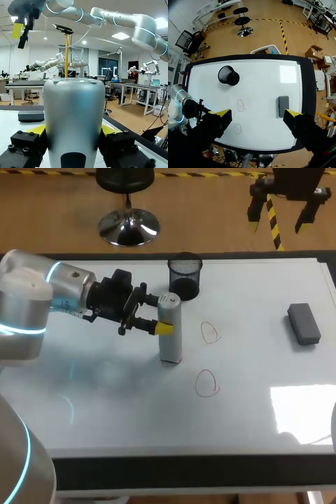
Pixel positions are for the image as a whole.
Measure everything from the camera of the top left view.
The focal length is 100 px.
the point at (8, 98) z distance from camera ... 9.3 feet.
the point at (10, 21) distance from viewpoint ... 6.9 feet.
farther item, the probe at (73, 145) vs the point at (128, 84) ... The point at (128, 84).
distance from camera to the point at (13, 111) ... 1.4 feet.
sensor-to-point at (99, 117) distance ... 0.3 feet.
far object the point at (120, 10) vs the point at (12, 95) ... The point at (120, 10).
